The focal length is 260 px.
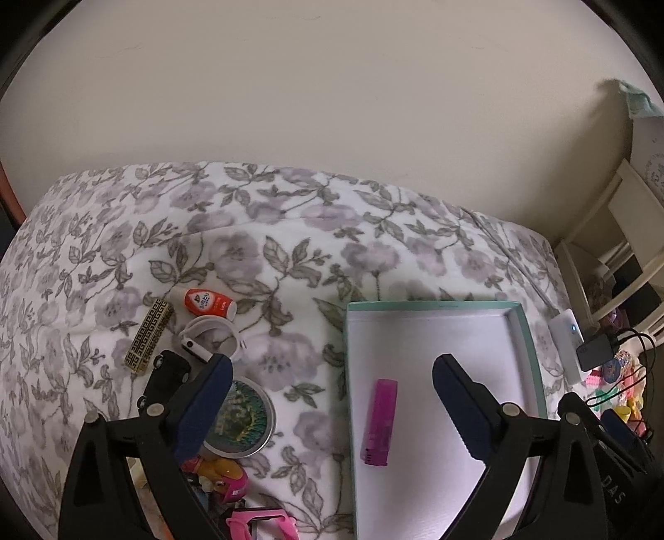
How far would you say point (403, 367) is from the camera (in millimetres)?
230

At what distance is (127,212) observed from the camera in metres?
0.29

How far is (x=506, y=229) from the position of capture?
376 mm

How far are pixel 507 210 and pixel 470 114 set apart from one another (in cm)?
20.8

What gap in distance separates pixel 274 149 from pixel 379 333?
318 millimetres

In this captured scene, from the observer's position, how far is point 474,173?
0.35m

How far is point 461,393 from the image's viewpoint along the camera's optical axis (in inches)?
3.19

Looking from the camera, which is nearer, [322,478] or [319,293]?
[322,478]

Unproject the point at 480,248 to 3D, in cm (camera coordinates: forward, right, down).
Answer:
(33.6, 22.6, -5.6)

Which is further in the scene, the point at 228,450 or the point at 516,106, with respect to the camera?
the point at 516,106

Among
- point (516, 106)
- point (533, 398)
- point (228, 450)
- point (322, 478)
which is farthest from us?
point (516, 106)

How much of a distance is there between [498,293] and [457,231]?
11.0 centimetres

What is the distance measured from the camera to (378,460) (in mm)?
175

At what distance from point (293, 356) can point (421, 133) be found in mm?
349

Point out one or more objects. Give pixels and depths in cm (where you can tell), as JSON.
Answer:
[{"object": "gold patterned bar", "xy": [150, 335], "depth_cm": 20.0}, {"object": "white ring", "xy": [212, 339]}, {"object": "teal-rimmed white tray", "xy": [524, 328], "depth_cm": 24.5}, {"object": "pink rectangular block", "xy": [379, 423], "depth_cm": 19.4}, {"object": "red-and-white bottle", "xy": [208, 302], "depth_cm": 22.3}, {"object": "round tin", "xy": [243, 418], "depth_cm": 16.9}]

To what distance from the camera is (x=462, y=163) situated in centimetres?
34.0

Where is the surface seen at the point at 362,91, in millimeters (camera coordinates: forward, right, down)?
(276, 43, -268)

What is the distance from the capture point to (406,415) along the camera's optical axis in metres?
0.21
